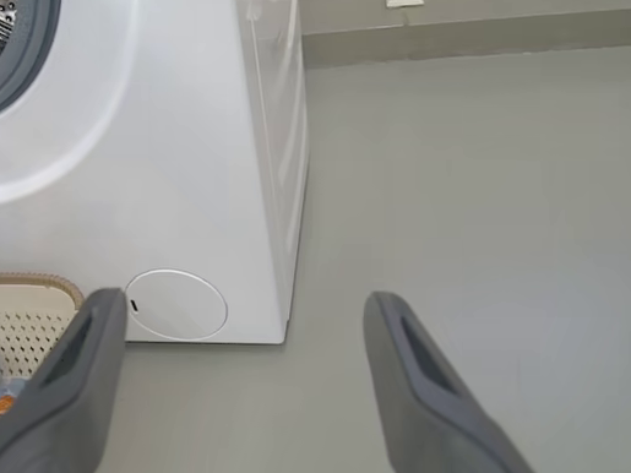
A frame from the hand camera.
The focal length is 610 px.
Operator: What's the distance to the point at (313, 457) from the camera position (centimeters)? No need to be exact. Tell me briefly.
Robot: 57 centimetres, roughly.
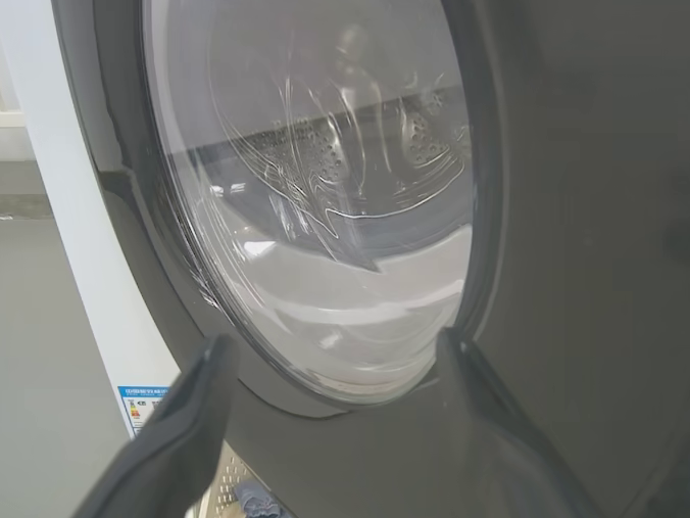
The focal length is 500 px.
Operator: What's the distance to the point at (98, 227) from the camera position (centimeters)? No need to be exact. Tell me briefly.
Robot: 49 centimetres, roughly.
